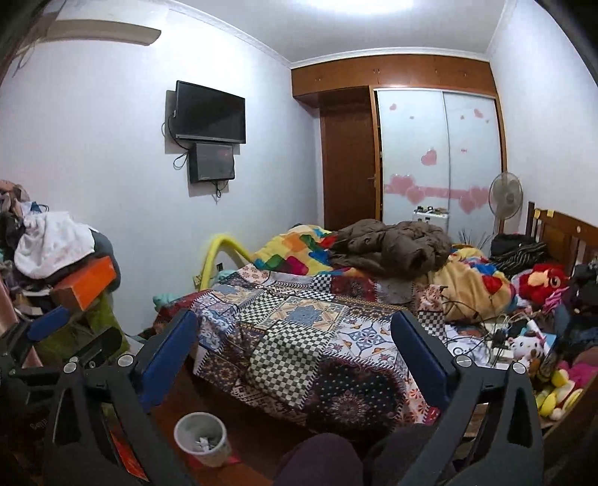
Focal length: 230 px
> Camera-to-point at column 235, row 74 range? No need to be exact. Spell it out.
One hundred sixty-two centimetres
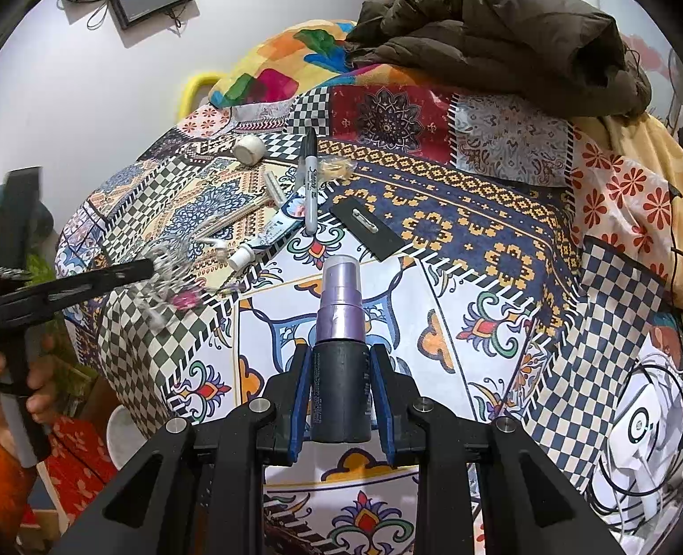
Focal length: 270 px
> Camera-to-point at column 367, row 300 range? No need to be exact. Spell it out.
Nineteen centimetres
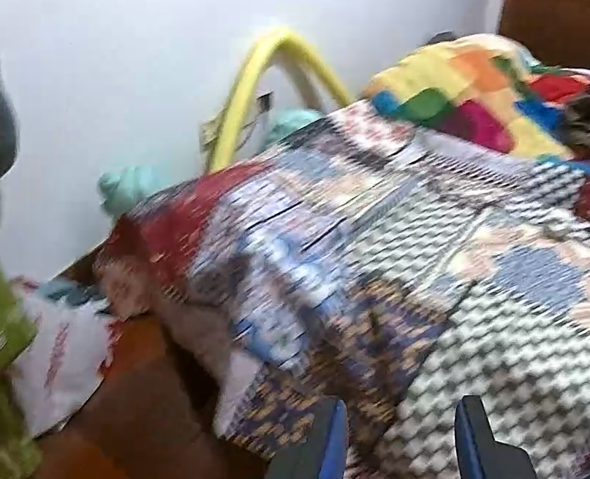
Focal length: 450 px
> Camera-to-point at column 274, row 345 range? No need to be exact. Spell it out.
Forty-seven centimetres
